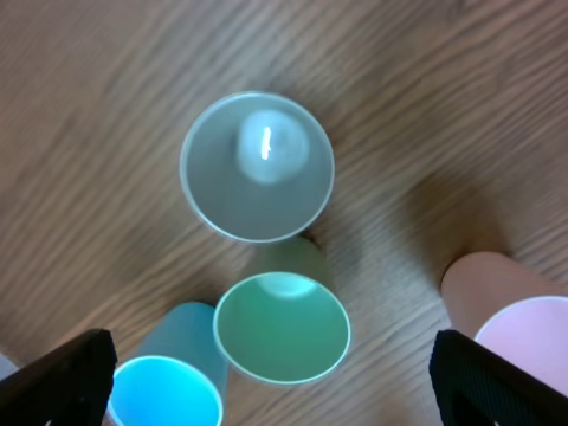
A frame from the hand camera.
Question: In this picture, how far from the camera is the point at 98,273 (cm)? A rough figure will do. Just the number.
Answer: 31

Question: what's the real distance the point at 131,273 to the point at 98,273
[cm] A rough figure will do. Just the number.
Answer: 3

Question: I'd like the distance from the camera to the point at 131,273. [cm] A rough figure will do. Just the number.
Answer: 31

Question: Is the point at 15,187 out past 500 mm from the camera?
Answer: No.

